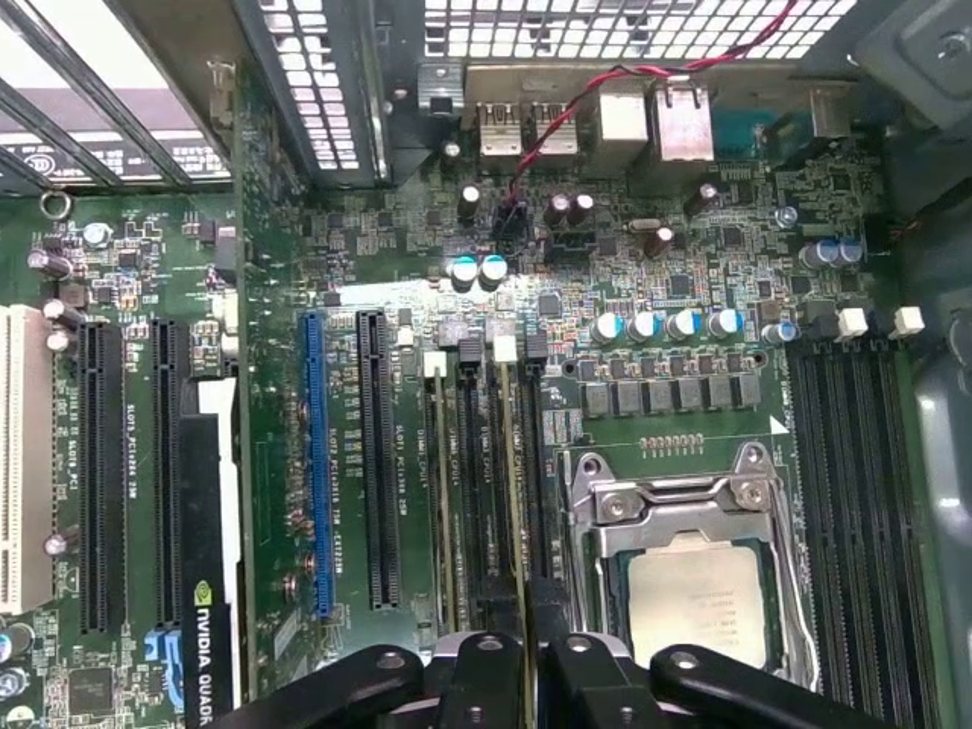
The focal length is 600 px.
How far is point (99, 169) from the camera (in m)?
0.176
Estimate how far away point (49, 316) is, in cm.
17.2
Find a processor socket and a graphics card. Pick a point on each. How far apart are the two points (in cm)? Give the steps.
Processor socket: pixel (697, 600), depth ≈ 18.7 cm
Graphics card: pixel (205, 606), depth ≈ 11.5 cm
Offset in the image plane ≈ 12.3 cm
Depth offset = 18.7 − 11.5 = 7.2 cm
Distance = √(offset in the image plane² + depth offset²) = √(12.3² + 7.2²) = 14.3 cm
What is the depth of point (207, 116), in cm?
14.7
